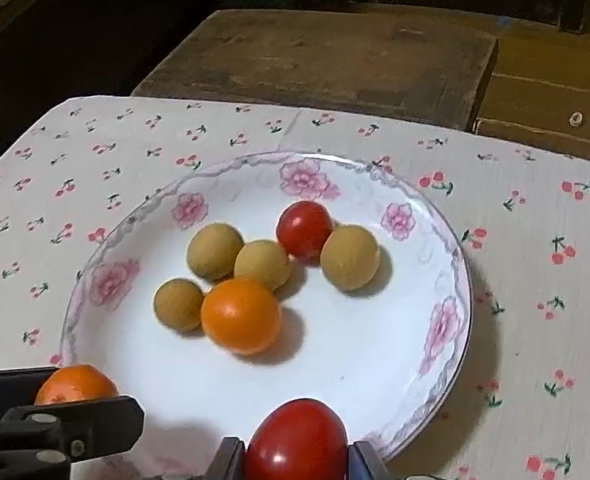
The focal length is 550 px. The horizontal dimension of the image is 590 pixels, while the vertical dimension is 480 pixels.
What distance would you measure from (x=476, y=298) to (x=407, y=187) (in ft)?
0.20

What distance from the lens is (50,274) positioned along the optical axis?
0.31 m

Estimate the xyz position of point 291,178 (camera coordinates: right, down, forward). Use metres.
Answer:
(-0.002, -0.033, 0.292)

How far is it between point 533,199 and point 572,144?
0.49 meters

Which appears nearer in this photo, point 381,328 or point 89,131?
point 381,328

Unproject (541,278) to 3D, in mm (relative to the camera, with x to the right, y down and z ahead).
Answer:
(122, 16, 251)

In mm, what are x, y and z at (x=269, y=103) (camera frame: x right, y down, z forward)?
(-19, -101, 396)

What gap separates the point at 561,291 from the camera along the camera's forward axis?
0.24m

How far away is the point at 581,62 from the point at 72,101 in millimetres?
781

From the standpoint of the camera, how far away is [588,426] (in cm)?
19.9

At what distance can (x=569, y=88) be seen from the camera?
76.0cm

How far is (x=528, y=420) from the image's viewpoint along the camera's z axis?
20.7 cm

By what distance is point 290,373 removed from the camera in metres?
0.24

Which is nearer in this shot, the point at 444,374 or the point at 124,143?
the point at 444,374

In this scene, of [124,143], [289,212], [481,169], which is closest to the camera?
[289,212]

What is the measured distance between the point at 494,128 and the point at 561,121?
0.356ft

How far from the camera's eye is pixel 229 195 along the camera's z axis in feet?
0.97

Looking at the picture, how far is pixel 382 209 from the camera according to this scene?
268mm

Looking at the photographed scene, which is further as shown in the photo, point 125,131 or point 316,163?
point 125,131

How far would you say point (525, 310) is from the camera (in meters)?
0.24

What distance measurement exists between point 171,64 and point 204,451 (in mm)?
357

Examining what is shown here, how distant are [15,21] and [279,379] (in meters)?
0.45

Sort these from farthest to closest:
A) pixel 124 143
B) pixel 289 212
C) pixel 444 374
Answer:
pixel 124 143 > pixel 289 212 > pixel 444 374
